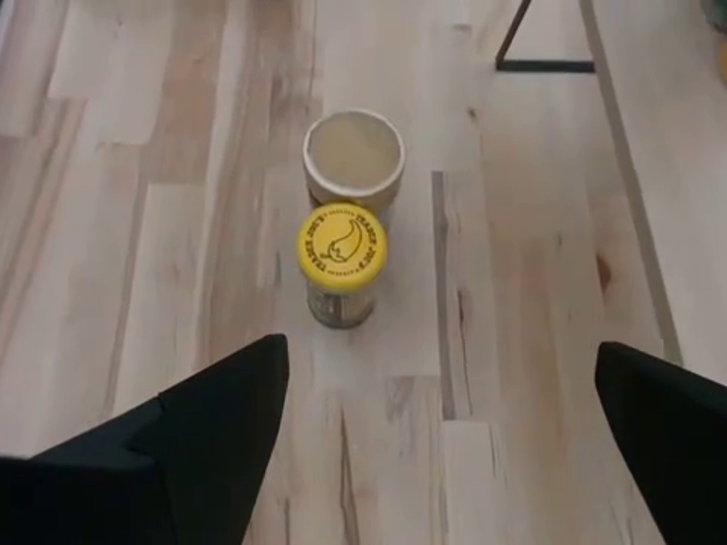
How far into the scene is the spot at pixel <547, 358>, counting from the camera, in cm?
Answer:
I'd say 35.6 centimeters.
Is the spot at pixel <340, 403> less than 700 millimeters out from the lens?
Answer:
Yes.
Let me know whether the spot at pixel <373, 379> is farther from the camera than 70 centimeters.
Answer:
No.
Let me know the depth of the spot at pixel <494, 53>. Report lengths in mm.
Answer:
444 millimeters from the camera.
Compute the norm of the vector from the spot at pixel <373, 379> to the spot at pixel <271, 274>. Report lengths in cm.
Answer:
Roughly 10.8 centimeters in a straight line.
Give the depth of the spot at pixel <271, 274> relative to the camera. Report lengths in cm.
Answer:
Estimated at 37.1 centimeters.
